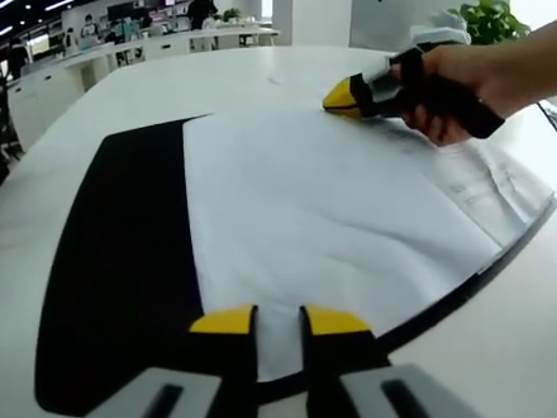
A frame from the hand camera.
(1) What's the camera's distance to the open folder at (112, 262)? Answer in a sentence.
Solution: The distance from the camera to the open folder at (112, 262) is 15 cm.
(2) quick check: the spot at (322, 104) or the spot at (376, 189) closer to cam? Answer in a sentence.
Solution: Of the spot at (322, 104) and the spot at (376, 189), the lower depth value goes to the spot at (376, 189).
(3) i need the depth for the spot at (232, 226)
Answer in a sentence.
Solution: The estimated depth of the spot at (232, 226) from the camera is 17 cm.
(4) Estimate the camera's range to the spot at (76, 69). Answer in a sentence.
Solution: The distance between the lens and the spot at (76, 69) is 174 cm.
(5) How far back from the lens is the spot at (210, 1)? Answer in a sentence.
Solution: In camera coordinates, the spot at (210, 1) has a depth of 328 cm.
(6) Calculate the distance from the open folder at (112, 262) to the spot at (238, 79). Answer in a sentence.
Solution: The open folder at (112, 262) and the spot at (238, 79) are 45 cm apart.
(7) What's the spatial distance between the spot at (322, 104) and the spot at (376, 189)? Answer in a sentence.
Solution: The spot at (322, 104) and the spot at (376, 189) are 16 cm apart.
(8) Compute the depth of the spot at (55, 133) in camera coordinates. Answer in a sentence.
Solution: From the viewpoint of this photo, the spot at (55, 133) is 32 cm away.
